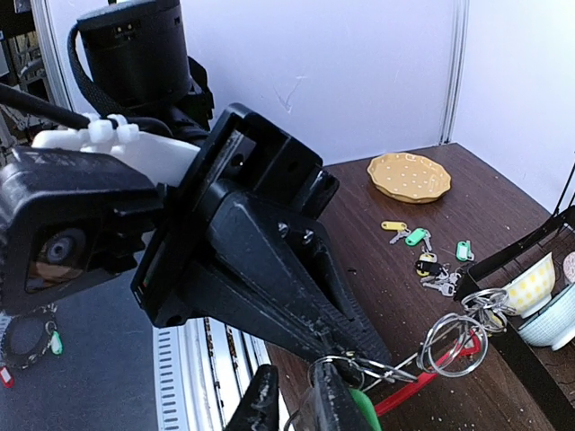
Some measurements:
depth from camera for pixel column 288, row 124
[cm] About 73.0cm.
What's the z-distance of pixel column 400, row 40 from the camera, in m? About 0.667m.
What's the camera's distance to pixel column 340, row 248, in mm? About 519mm.
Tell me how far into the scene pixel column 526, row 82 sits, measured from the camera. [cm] About 53.4cm.
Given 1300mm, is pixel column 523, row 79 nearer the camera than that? Yes.
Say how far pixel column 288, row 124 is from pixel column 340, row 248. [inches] About 14.2in.
